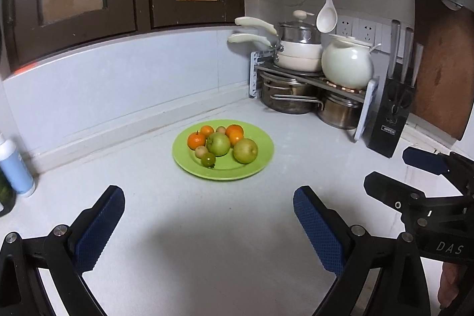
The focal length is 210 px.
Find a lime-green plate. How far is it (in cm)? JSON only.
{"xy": [227, 169], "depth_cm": 39.3}
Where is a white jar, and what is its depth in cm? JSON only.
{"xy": [347, 64], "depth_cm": 39.9}
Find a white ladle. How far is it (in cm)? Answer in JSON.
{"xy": [327, 18], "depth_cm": 46.9}
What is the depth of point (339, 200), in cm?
30.4
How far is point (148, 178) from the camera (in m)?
0.386
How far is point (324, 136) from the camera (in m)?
0.488
